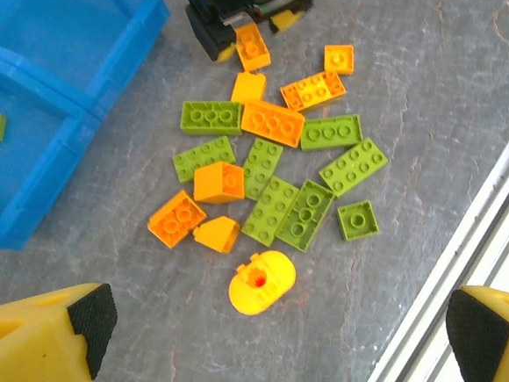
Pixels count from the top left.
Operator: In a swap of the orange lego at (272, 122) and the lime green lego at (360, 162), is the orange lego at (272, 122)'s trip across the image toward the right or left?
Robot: right
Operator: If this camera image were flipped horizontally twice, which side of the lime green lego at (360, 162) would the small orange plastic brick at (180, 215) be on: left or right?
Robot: left
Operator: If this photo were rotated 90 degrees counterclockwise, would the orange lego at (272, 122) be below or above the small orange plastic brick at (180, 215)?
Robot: above
